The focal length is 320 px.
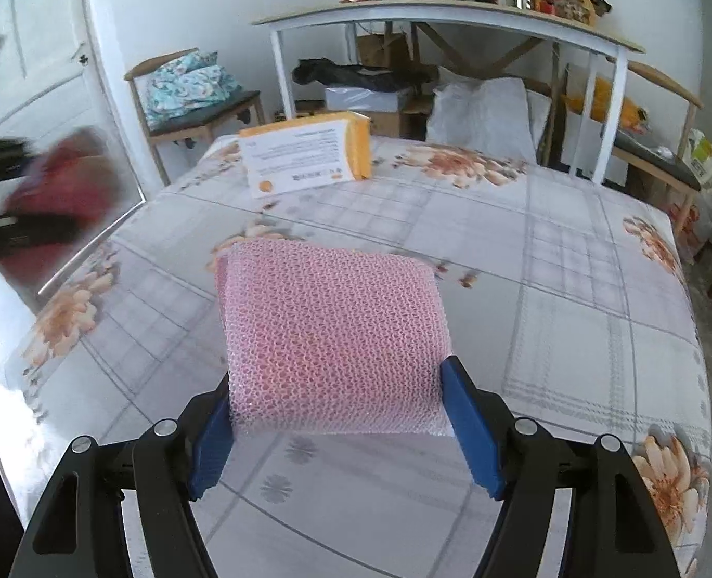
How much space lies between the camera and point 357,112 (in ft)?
3.593

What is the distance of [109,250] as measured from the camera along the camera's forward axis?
28.2cm

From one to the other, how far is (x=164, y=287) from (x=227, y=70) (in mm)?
1600

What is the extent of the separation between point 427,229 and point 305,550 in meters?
0.246

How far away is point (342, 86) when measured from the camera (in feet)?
3.407

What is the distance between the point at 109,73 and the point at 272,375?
1.700 m

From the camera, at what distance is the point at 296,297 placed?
12.8cm

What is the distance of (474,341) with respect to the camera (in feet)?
0.612

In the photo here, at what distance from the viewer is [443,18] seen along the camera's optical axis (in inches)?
24.29

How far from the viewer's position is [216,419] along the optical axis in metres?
0.082

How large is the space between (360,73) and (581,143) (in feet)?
3.305

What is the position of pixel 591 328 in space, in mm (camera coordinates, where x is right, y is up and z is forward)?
(168, -29, 182)

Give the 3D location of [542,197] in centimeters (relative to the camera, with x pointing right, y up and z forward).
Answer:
(20.6, 10.0, 30.0)

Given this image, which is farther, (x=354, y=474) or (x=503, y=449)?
(x=354, y=474)

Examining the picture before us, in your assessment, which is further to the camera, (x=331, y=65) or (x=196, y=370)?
(x=331, y=65)

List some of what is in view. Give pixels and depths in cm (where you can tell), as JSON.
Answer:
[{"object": "floral tablecloth", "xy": [582, 315], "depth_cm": 19.1}, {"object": "pink foam net wrap", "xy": [332, 336]}, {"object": "can", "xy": [69, 185]}, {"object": "white-framed bench", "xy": [452, 19], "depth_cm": 60.7}]

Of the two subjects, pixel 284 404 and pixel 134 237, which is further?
pixel 134 237

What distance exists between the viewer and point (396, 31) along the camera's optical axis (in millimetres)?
1363
